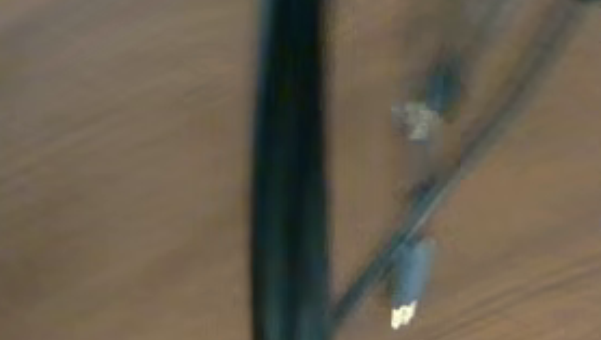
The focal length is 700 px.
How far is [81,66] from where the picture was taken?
36.7 centimetres

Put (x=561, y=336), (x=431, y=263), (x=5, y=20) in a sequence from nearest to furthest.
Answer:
1. (x=561, y=336)
2. (x=431, y=263)
3. (x=5, y=20)

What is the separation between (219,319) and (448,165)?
0.387 ft

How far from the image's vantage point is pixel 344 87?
32.1 centimetres

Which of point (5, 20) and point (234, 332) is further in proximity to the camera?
point (5, 20)

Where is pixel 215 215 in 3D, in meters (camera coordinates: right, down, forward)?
(-0.038, 0.021, 0.318)

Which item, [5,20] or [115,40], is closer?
[115,40]

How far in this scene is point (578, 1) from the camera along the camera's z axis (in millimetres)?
304

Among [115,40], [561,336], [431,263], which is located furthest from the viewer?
[115,40]

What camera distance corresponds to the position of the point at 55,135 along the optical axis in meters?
0.36

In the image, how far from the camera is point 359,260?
0.29m

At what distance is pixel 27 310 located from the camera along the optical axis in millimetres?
329

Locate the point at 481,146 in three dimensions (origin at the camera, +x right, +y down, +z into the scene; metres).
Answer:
(0.076, -0.010, 0.295)

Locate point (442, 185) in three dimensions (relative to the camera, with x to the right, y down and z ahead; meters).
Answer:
(0.060, 0.007, 0.293)

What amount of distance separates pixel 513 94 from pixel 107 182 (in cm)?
19.1

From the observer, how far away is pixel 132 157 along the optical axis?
340 millimetres

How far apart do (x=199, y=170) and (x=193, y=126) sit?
0.02 m

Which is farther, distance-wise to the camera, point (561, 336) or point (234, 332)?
point (234, 332)

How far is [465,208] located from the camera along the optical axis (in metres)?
0.29

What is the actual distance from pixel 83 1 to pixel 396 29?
17.0 cm

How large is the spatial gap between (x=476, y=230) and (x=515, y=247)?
1.7 centimetres

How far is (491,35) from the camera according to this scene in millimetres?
310
